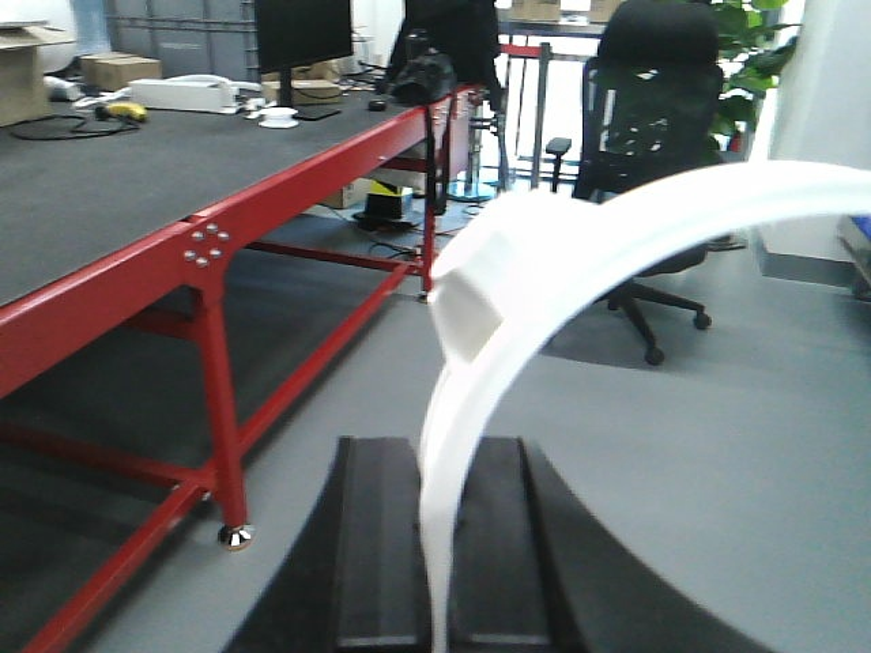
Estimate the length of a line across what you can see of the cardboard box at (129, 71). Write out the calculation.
Physical span ≈ 20.5 cm
Opposite edges: (95, 77), (159, 66)
Apparent span = √((159 - 95)² + (77 - 66)²) = 65 px
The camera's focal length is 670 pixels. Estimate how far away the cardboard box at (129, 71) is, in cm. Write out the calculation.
Depth = focal length × physical span / apparent span = 670 × 20.5 / 65 = 211.3 cm
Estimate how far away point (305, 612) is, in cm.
7.4
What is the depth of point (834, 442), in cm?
182.7
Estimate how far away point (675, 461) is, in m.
1.747
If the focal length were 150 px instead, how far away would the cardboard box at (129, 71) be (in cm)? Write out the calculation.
Depth = focal length × physical span / apparent span = 150 × 20.5 / 65 = 47.3 cm
